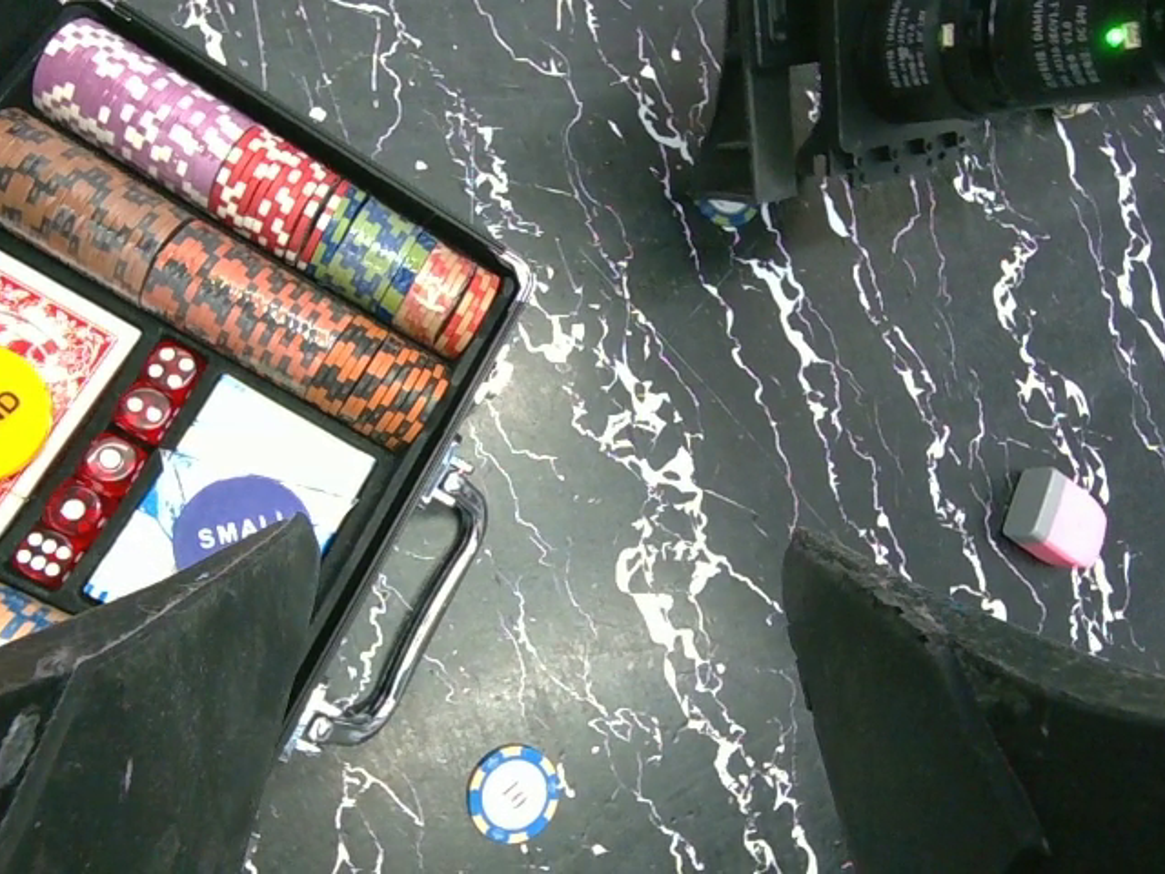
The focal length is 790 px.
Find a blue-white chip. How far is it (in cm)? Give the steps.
Pixel: (514, 783)
Endpoints: (479, 828), (547, 760)
Span in pixels = √((547 − 479)² + (828 − 760)²) = 96 px
True span ≈ 3.9 cm
Depth = focal length × true span ÷ span in pixels = 790 × 3.9 ÷ 96 = 32.1 cm
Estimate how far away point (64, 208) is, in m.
0.264
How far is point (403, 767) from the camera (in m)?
0.324
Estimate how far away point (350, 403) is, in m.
0.294
